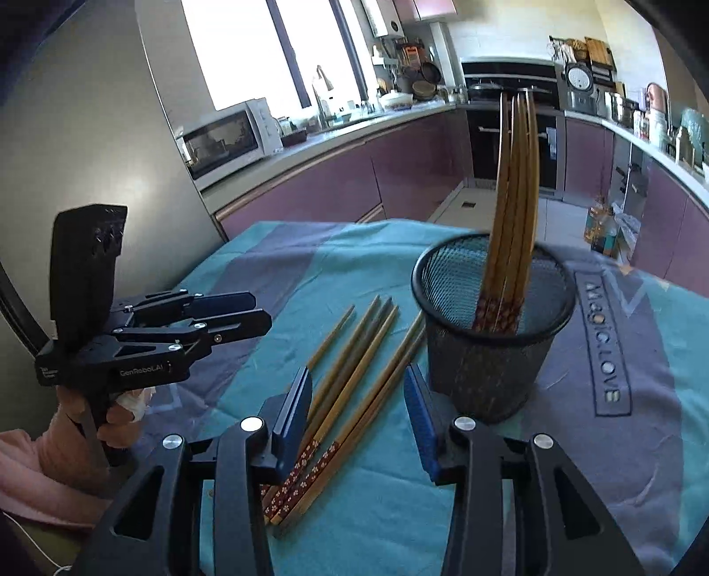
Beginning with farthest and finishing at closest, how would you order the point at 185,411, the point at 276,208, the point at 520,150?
the point at 276,208 → the point at 185,411 → the point at 520,150

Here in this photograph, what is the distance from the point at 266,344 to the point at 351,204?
0.915m

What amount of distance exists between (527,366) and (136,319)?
0.254 metres

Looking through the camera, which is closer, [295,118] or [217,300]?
[217,300]

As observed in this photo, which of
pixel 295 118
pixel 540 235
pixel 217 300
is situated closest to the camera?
pixel 217 300

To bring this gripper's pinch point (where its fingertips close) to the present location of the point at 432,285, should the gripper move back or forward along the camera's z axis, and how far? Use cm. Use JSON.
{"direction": "forward", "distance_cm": 2.6}

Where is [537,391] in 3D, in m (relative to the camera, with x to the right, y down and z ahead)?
(0.136, 0.063, 0.164)

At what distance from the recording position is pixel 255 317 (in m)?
0.163

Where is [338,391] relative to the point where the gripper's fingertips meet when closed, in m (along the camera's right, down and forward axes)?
(-0.015, 0.030, 0.080)

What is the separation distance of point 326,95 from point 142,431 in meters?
1.777

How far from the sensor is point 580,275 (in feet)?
0.715

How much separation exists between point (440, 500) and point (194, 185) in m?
0.668

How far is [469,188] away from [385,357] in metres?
2.451

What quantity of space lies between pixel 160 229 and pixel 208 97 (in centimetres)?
94.4

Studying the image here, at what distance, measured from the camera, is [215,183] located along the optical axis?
795mm

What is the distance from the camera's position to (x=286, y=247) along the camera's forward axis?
41.0cm

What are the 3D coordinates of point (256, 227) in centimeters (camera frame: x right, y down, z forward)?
(-21.5, -17.4, 54.8)

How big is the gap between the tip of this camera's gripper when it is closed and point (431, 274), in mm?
76

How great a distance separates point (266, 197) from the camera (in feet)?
2.435

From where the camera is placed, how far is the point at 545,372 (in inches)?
6.78

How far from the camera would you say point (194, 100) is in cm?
78.1

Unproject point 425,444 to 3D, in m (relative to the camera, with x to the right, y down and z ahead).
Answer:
(0.022, 0.044, 0.078)

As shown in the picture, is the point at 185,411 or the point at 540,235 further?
the point at 540,235

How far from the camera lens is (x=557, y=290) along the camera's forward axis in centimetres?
11.7

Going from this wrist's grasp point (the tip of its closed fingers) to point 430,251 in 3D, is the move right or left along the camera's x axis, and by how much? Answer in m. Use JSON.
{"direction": "right", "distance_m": 0.043}

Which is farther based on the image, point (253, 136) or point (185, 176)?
point (253, 136)

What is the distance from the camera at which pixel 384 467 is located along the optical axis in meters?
0.161
